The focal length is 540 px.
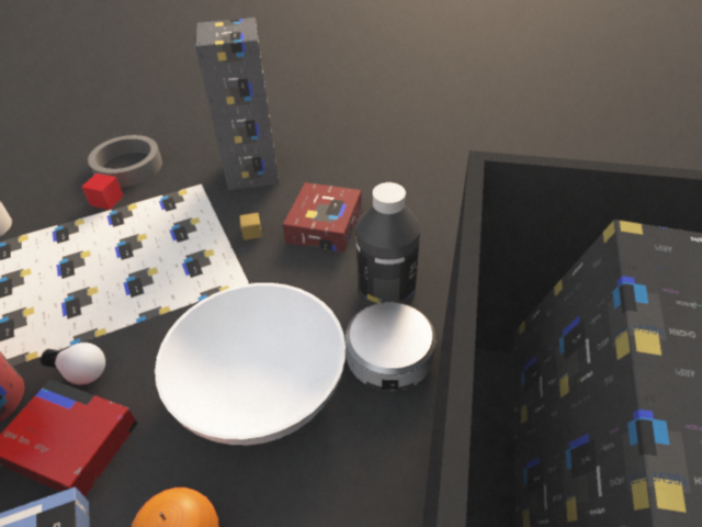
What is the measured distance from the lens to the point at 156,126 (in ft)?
2.825

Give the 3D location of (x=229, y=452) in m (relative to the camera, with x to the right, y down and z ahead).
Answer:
(-0.104, 0.163, 0.469)

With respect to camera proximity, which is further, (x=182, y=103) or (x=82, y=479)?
(x=182, y=103)

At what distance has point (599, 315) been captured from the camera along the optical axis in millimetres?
289

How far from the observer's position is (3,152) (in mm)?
821

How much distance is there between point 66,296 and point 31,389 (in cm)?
11.9

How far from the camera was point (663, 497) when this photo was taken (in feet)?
0.726

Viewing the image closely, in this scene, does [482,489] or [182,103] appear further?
[182,103]

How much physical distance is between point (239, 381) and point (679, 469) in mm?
378

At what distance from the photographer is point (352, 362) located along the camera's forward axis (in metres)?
0.506

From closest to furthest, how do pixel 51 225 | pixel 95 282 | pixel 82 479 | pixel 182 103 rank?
pixel 82 479 → pixel 95 282 → pixel 51 225 → pixel 182 103

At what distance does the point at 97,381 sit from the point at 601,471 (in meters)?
0.450

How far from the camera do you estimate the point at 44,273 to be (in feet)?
2.073

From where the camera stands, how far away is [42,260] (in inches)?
25.50

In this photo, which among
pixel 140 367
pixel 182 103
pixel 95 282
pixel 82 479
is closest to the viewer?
pixel 82 479

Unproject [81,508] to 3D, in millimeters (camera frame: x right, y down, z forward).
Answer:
(-209, 190, 423)

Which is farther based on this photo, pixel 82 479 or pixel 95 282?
pixel 95 282

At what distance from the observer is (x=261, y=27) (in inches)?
44.63

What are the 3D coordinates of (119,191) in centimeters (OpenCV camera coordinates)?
(-30.8, -9.5, 72.4)

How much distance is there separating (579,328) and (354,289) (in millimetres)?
317

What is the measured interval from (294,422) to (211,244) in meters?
0.301

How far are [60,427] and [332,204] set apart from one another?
366mm

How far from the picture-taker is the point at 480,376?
1.686 ft
